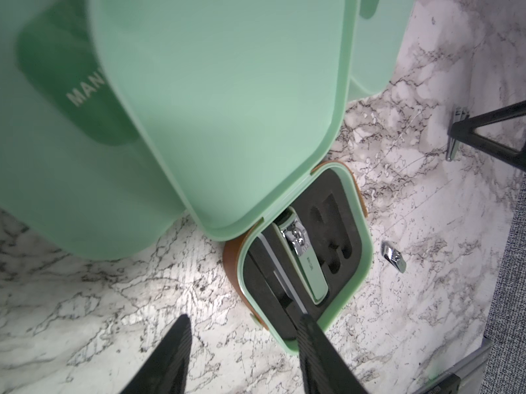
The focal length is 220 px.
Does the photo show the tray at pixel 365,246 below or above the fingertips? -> Above
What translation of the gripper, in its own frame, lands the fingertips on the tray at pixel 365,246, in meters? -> 0.102 m to the right; 0.023 m down; 0.081 m forward
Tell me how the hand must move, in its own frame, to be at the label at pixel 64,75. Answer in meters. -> 0.054 m to the left; 0.090 m up; 0.015 m forward
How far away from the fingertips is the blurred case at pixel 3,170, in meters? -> Roughly 0.096 m
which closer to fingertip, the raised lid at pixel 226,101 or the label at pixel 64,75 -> The raised lid
